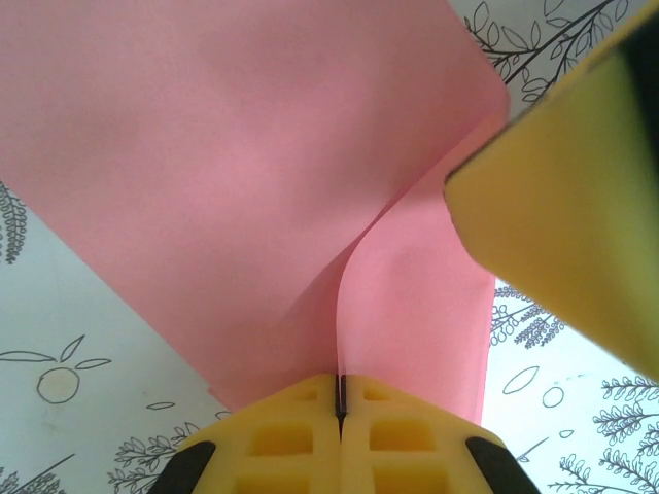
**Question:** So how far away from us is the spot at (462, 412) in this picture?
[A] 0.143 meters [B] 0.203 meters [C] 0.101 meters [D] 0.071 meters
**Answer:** [C]

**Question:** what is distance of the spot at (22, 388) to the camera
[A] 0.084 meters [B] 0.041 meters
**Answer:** [A]

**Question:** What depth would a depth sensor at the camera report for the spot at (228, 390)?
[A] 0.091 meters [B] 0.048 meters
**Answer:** [A]

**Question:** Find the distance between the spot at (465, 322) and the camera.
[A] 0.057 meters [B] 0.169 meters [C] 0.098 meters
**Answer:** [C]

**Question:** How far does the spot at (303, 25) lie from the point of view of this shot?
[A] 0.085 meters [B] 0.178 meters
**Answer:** [A]

